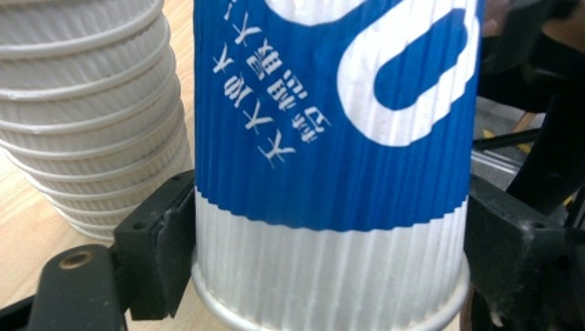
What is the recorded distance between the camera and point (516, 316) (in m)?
0.066

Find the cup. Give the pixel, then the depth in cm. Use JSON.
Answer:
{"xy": [331, 159], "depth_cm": 5.2}

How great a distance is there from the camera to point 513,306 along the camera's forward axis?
0.065m

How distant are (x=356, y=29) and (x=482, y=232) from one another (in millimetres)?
58

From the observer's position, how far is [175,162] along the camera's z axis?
16.2 centimetres

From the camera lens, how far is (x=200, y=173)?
0.066 m

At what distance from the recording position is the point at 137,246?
63 millimetres

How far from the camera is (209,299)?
6.9 centimetres

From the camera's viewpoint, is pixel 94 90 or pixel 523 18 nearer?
pixel 523 18

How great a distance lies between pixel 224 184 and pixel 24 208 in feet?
0.617

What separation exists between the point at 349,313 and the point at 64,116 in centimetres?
11.1

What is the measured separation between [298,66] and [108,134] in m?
0.100

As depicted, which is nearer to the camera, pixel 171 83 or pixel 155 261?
pixel 155 261

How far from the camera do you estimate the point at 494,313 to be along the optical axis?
0.231ft

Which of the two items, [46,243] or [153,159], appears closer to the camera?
[153,159]

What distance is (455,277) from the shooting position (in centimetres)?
6.8

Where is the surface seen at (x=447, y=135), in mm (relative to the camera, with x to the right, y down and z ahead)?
(28, -6, 55)

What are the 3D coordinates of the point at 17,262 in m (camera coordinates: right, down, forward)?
(-0.147, 0.052, 0.159)
